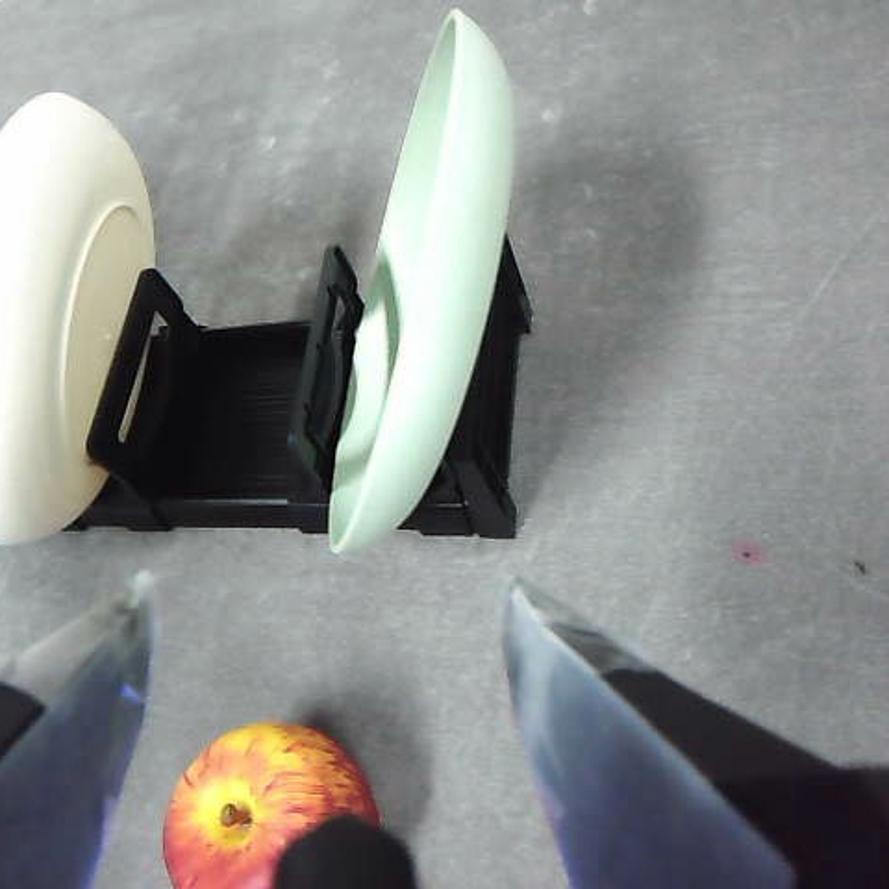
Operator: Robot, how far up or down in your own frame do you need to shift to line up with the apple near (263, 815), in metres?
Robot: 0.144 m down
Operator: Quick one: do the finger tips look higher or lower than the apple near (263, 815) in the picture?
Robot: higher
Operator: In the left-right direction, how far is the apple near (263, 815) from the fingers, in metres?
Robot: 0.022 m left
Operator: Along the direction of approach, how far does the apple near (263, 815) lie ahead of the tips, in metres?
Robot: 0.099 m
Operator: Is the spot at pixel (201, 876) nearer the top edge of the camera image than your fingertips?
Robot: no
